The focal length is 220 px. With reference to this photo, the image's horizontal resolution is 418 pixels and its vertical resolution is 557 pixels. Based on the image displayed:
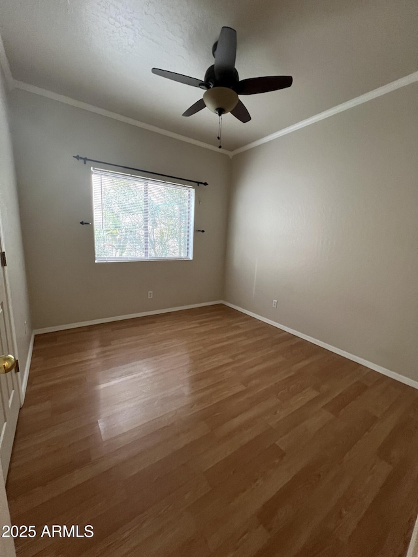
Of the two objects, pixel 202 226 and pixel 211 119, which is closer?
pixel 211 119

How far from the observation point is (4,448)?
1.11 meters

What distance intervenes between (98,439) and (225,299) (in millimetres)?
3172

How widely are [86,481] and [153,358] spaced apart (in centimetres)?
119

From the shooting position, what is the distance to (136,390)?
1800mm

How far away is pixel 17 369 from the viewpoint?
1.41 meters

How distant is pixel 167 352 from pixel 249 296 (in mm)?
1829

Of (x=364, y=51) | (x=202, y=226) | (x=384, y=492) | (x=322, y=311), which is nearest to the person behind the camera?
(x=384, y=492)

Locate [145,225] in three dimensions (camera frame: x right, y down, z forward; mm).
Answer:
(-945, -793, 3242)

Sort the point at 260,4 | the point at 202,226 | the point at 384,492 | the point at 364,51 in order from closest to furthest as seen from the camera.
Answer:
1. the point at 384,492
2. the point at 260,4
3. the point at 364,51
4. the point at 202,226

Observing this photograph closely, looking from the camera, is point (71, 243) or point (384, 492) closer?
point (384, 492)

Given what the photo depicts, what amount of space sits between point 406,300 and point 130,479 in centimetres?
259

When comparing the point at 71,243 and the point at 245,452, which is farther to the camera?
the point at 71,243

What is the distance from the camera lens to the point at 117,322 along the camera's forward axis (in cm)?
316

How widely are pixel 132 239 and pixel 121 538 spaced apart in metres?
2.91

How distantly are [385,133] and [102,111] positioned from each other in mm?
3154

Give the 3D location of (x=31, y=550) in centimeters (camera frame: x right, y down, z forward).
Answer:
(-71, 108, 86)

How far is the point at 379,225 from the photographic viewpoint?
7.11 feet

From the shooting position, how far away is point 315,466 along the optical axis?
125 centimetres

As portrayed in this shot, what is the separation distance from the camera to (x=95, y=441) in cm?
134

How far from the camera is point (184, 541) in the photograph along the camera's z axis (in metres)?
0.92

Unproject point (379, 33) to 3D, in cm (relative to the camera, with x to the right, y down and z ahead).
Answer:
(122, -175, 154)

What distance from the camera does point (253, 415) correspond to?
5.23ft
